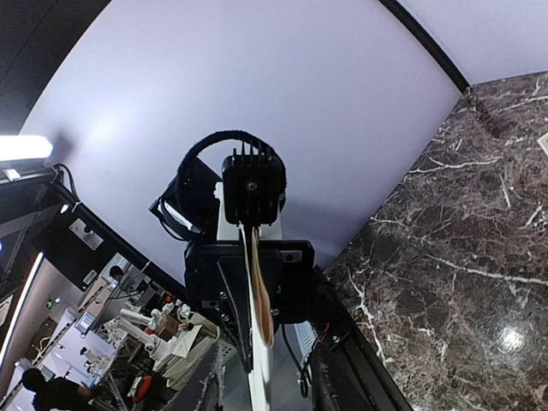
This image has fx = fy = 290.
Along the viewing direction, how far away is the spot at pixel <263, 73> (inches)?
From where the picture was taken, the spot at pixel <263, 73> is about 26.8 in away.

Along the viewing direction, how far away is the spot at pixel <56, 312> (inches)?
From where the picture was taken, the spot at pixel <56, 312> is about 180.1 in away.

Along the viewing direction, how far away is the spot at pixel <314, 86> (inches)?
From where the picture was taken, the spot at pixel <314, 86> is about 27.5 in away.

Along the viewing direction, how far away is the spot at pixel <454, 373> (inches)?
From where the picture was taken, the spot at pixel <454, 373> is about 10.7 in away.

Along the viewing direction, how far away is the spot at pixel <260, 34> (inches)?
From where the picture was taken, the spot at pixel <260, 34> is about 26.1 in away.

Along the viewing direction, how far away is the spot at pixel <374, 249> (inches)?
From where the picture was taken, the spot at pixel <374, 249> is about 24.4 in away.

